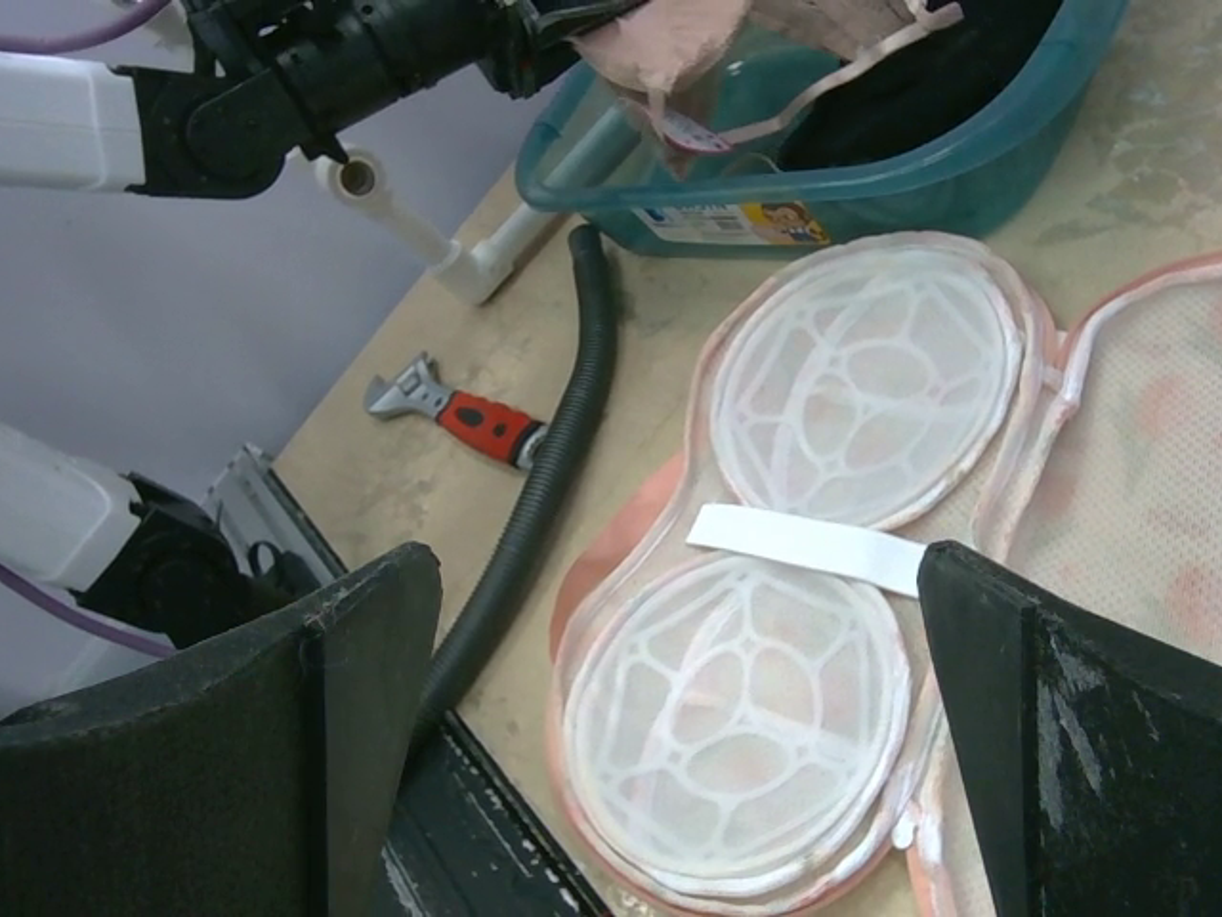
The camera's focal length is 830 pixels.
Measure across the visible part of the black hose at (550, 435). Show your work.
Physical span ≈ 29.2 cm
Edges: (467, 693), (607, 260)
Apparent span = sqrt((607 - 467)^2 + (693 - 260)^2) = 455 px
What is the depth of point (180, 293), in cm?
68.4
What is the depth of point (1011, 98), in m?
0.339
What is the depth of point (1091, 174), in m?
0.401
